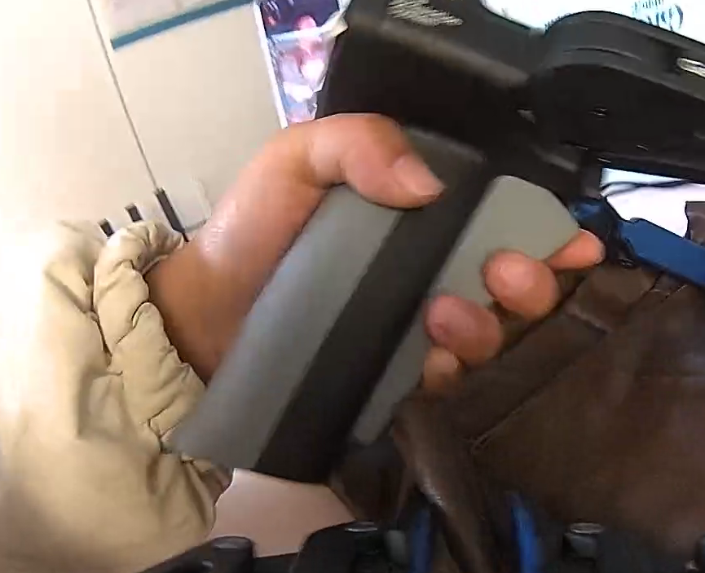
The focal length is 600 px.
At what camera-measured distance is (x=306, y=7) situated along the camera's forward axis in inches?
19.52

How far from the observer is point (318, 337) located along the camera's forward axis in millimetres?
165

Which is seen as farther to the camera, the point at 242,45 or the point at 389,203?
the point at 242,45

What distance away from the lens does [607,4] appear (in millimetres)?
410

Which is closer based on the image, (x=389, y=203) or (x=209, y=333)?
(x=389, y=203)

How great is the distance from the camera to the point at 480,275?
0.179 m

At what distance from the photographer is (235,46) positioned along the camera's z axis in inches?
72.11

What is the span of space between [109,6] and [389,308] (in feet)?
5.984

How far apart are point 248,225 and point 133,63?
1.738 m

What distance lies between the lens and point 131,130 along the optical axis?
5.558 feet

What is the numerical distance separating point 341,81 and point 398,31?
0.025m

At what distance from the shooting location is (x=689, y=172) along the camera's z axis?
0.155 metres

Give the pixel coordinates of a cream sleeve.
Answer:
[25,429]

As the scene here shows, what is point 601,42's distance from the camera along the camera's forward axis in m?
0.130

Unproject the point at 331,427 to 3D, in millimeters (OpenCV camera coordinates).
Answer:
(-7, 40, 171)

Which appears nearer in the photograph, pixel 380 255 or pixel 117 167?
pixel 380 255

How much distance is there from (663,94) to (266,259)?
0.123 metres

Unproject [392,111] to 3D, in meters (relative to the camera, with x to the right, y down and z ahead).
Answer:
(0.010, -0.050, 0.170)
